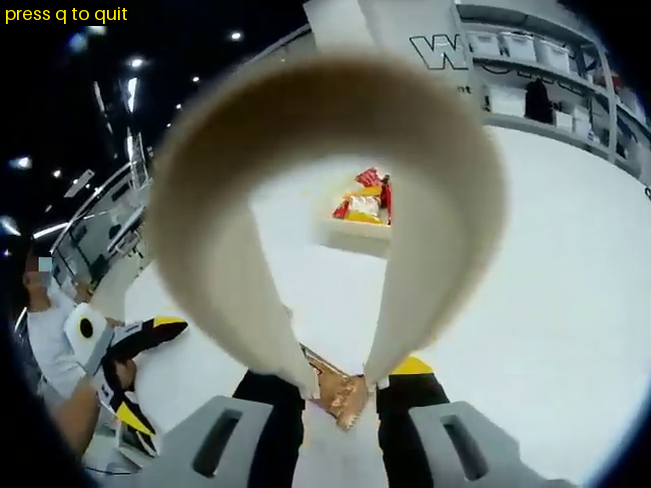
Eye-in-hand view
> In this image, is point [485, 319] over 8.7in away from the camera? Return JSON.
{"estimate": false}
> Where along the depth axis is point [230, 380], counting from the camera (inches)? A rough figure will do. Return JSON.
{"estimate_in": 6}
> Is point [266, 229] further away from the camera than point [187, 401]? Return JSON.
{"estimate": true}
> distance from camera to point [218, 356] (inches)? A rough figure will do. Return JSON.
{"estimate_in": 7}
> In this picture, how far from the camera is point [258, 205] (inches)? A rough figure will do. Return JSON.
{"estimate_in": 17}
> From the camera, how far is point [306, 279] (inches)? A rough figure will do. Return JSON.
{"estimate_in": 9}
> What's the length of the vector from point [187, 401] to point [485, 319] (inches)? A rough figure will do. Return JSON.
{"estimate_in": 11}
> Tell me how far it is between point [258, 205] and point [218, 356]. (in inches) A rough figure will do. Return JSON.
{"estimate_in": 13}
